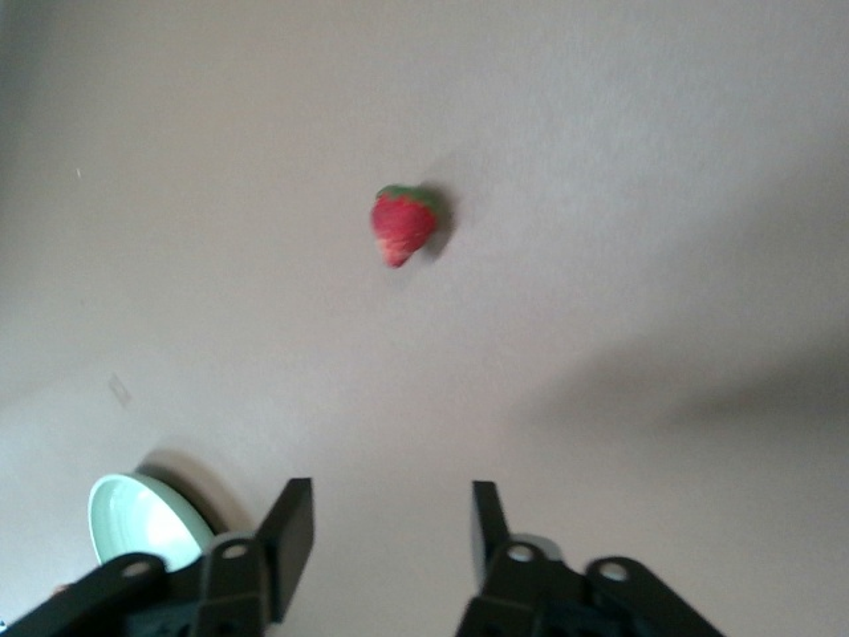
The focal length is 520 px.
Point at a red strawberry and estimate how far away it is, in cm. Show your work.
Position in the image: (402, 212)
Edge pixels: (403, 186), (403, 262)
Apparent span = 262 − 186 = 76 px
True span ≈ 3.7 cm
Depth = focal length × true span ÷ apparent span = 520 × 3.7 ÷ 76 = 25.3 cm
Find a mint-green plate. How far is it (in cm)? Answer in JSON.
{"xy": [137, 514], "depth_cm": 48.4}
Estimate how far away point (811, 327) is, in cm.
18.8
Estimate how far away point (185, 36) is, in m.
0.313
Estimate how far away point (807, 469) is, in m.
0.201
